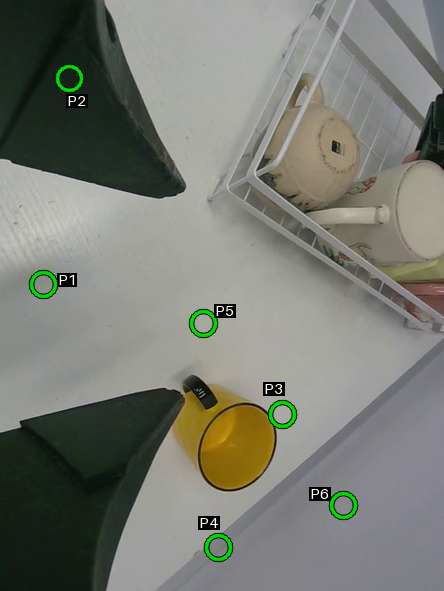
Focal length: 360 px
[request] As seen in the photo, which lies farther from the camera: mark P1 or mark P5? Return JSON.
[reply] {"answer": "mark P5"}
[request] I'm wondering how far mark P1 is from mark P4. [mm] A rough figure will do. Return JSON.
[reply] {"answer_mm": 387}
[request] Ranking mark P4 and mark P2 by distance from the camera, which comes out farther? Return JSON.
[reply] {"answer": "mark P4"}
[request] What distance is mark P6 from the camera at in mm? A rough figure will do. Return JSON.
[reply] {"answer_mm": 452}
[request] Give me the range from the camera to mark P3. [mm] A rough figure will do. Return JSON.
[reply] {"answer_mm": 483}
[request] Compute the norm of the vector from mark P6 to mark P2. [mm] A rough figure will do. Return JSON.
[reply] {"answer_mm": 526}
